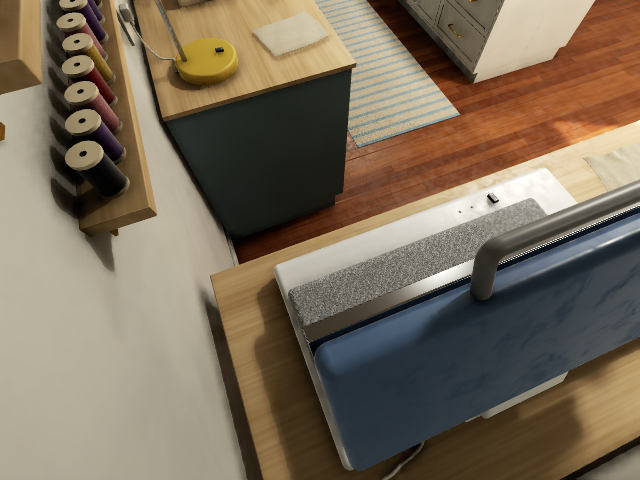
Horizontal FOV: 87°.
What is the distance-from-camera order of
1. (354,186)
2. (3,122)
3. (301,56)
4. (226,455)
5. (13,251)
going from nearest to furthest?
(13,251) < (3,122) < (226,455) < (301,56) < (354,186)

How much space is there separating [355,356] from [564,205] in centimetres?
67.9

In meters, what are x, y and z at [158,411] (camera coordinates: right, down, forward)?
(-0.171, 0.182, 0.355)

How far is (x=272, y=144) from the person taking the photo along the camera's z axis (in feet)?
3.874

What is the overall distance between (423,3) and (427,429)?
2611mm

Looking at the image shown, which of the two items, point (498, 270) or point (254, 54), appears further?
point (254, 54)

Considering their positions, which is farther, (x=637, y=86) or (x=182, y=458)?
(x=637, y=86)

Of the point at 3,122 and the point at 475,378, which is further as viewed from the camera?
the point at 475,378

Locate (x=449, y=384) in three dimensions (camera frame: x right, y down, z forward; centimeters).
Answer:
(13.6, 15.2, 35.3)

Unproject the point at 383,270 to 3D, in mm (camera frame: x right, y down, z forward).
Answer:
(117, 56, 616)

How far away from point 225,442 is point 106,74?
0.548 m

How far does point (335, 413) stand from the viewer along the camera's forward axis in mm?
318

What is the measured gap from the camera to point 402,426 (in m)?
0.375

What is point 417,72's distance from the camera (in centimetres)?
214.1

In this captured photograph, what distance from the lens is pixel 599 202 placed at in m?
0.277

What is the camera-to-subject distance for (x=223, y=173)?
1.211 metres

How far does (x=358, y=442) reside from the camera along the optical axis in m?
0.360

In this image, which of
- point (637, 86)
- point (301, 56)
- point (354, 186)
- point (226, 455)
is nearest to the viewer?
point (226, 455)

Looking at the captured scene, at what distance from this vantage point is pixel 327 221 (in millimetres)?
1664

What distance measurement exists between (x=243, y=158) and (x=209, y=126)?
0.188 meters

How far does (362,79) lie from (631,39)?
1.867m

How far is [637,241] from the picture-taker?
319 millimetres

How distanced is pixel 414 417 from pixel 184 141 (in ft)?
3.210
